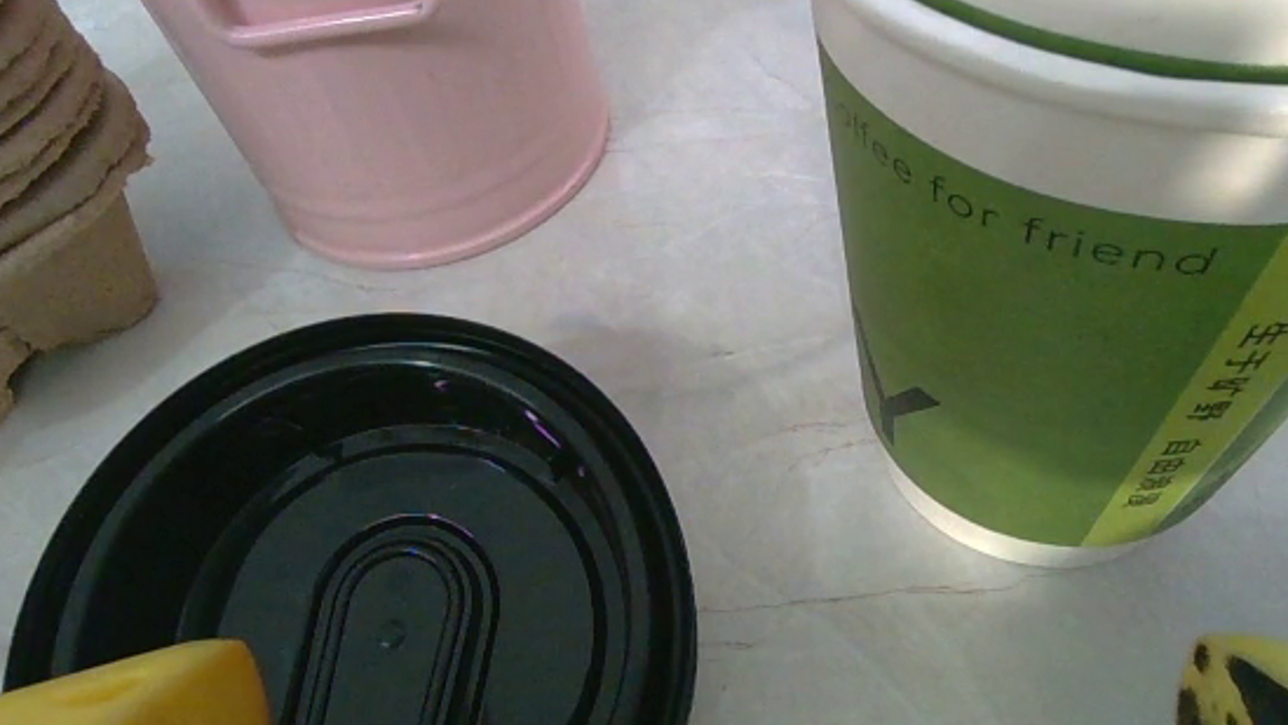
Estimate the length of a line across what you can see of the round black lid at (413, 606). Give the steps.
True size ≈ 9.0 cm
Opposite edges: (24, 606), (693, 606)
Size in the image = 693 - 24 = 669 px
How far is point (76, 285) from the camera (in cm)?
20.1
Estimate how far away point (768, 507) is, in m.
0.174
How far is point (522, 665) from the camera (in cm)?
13.6
